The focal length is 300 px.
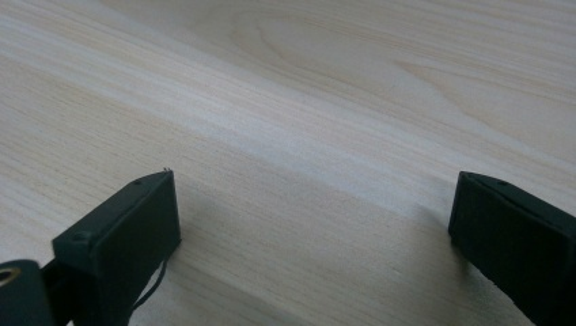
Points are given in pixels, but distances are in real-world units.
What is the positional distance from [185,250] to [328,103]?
0.259 ft

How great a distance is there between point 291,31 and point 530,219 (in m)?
0.123

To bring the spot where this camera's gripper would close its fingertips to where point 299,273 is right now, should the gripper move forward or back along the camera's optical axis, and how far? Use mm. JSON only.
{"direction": "back", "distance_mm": 19}

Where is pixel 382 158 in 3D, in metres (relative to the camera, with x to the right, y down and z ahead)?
(0.036, -0.002, 0.113)

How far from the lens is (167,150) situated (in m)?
0.115

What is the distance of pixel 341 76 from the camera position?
0.432ft

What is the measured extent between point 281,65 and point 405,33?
0.064 metres

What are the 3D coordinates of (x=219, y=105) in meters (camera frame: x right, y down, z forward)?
(-0.029, -0.024, 0.125)

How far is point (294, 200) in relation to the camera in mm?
105

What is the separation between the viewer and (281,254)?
9.6cm

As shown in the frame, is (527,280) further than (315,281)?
No

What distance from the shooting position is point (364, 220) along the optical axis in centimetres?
10.1

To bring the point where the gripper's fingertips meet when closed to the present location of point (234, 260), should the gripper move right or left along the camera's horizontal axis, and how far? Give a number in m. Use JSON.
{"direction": "left", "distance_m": 0.026}

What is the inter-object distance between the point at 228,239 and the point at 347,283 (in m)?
0.041

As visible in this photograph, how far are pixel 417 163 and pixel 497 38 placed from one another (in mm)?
86

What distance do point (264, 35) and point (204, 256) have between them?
0.105 meters

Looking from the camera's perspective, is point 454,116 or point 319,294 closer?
point 319,294

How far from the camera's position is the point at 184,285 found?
0.303 feet

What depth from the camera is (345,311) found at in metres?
0.089

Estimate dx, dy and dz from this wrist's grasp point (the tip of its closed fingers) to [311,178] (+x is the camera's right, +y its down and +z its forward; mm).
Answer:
(0, -1, -3)

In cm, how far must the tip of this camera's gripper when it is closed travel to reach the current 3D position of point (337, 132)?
2.2

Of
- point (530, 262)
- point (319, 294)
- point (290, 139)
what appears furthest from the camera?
point (290, 139)

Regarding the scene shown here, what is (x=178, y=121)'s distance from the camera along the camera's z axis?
121 mm

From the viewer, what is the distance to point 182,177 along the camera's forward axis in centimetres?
11.0

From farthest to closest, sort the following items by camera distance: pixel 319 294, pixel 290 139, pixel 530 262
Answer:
pixel 290 139
pixel 319 294
pixel 530 262

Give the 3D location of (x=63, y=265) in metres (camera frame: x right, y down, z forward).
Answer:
(-0.042, 0.019, 0.054)

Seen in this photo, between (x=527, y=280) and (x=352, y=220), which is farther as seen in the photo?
(x=352, y=220)
